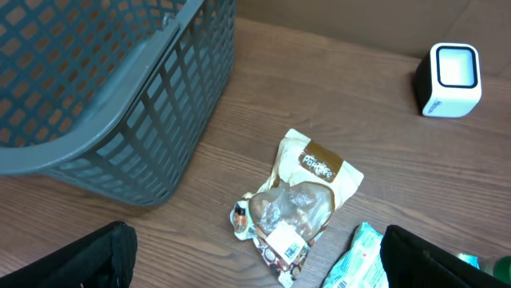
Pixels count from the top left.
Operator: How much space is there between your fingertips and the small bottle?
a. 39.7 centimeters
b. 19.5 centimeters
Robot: a.
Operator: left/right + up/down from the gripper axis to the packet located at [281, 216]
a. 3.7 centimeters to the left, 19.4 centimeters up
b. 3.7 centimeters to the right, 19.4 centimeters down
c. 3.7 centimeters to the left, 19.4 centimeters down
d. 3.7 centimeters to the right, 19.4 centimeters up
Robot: b.
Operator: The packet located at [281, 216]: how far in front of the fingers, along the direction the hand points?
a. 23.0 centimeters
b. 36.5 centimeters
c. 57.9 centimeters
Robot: a.
